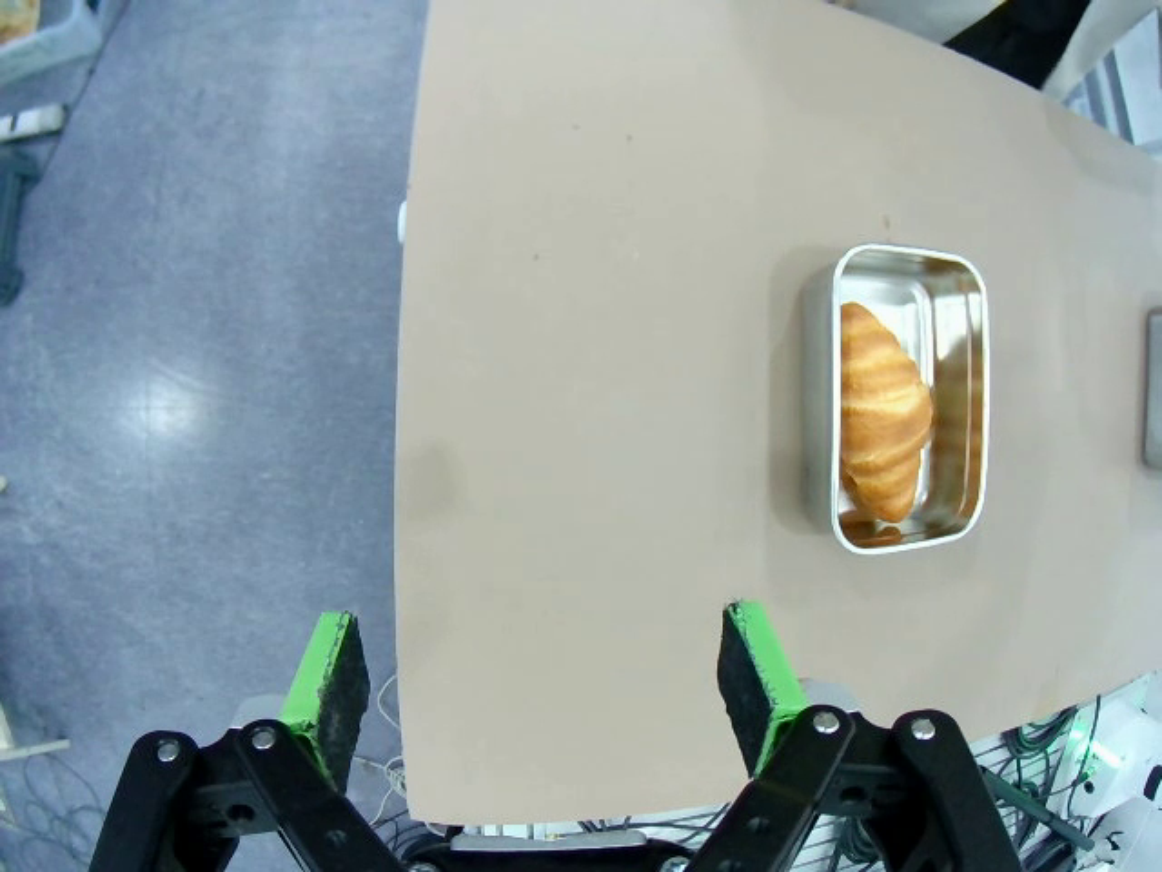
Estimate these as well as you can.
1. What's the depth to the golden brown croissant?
As far as I can tell, the golden brown croissant is 37 centimetres from the camera.
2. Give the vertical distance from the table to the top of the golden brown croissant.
Measured up from the table, the highest point of the golden brown croissant is at 5 centimetres.
